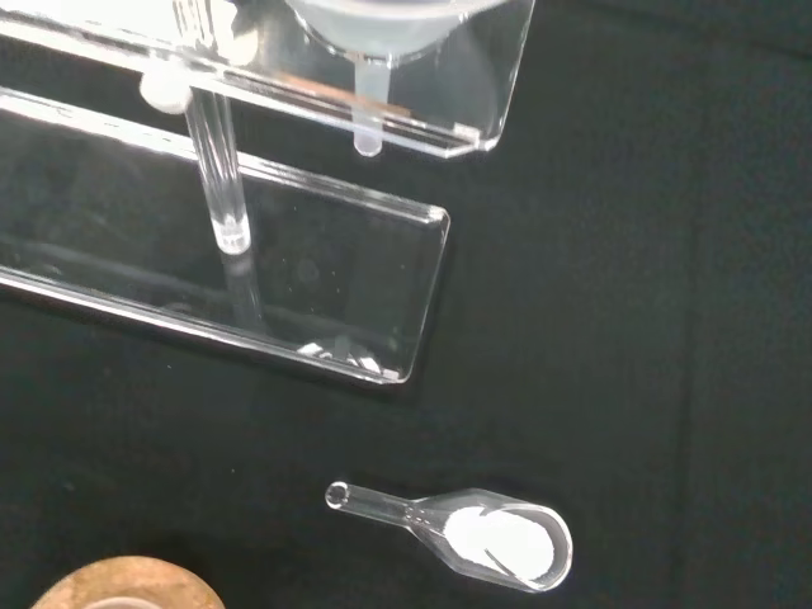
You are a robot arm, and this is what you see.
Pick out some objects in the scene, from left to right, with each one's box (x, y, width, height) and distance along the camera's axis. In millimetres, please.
- clear acrylic rack: [0, 0, 533, 383]; 378 mm
- round cork ring: [32, 556, 193, 53]; 292 mm
- glass scoop with powder: [326, 482, 246, 111]; 337 mm

